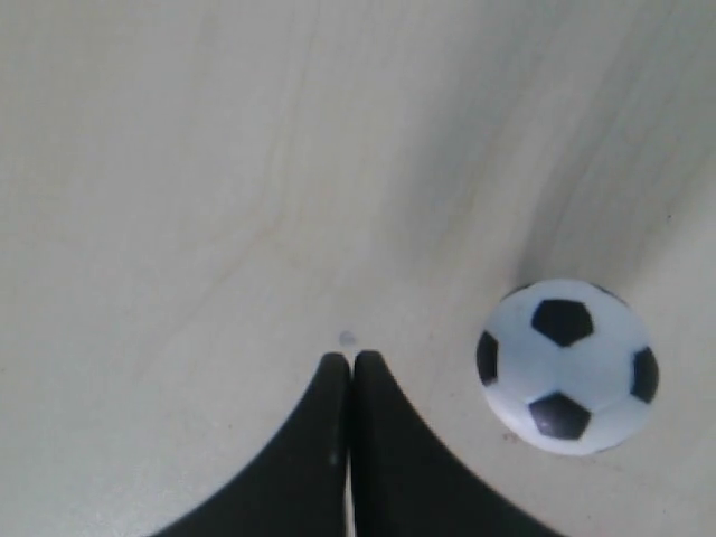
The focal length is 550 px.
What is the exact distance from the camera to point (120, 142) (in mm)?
120

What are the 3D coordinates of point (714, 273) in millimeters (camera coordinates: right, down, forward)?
(80, 6, 125)

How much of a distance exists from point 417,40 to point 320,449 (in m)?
0.080

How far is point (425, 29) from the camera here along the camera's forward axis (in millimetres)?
111

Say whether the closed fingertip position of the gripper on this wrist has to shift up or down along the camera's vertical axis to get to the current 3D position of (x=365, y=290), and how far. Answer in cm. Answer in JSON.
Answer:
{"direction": "up", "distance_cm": 2.2}

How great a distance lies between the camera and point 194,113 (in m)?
0.118

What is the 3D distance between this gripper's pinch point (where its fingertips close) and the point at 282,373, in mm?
24

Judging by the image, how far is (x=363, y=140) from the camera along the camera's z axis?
0.118 m

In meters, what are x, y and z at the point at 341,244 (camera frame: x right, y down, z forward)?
(-0.003, -0.001, 0.125)

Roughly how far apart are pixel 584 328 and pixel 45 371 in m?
0.125

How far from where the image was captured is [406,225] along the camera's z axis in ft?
0.405

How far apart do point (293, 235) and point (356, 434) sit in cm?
4.8

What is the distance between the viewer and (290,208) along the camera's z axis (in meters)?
0.123

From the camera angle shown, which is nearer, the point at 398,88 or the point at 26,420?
the point at 398,88

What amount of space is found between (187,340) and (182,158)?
44 mm

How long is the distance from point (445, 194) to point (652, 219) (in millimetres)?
45

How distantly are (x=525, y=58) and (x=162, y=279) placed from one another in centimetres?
9.3

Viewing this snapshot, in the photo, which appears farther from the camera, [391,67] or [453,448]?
[453,448]

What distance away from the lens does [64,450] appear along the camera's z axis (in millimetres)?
144

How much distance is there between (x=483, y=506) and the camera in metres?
0.065

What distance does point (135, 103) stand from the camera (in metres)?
0.117

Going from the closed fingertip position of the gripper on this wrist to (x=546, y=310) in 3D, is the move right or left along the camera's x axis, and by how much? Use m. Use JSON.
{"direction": "right", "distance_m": 0.037}

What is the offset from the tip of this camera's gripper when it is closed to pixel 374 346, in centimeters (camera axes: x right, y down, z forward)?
(0.5, -0.8, 1.3)

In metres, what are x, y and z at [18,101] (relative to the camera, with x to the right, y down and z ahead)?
(-0.072, -0.031, 0.118)

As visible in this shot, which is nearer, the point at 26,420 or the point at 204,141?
the point at 204,141
